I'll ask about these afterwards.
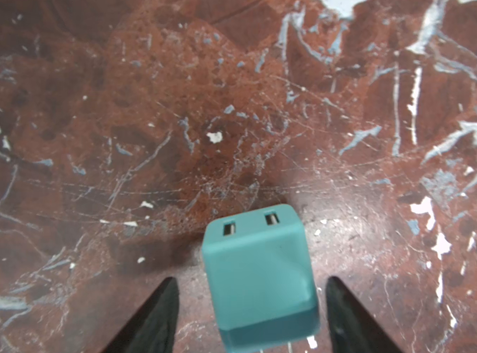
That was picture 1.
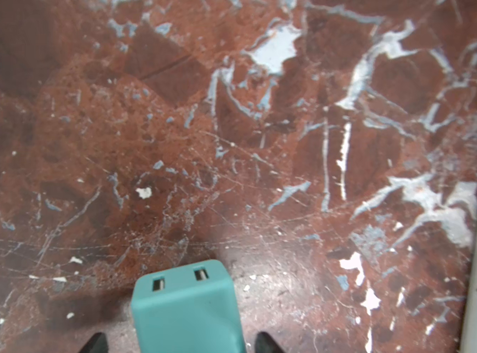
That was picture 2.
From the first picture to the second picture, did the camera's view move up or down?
Up.
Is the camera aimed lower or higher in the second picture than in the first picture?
Higher.
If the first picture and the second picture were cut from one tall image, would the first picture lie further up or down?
Down.
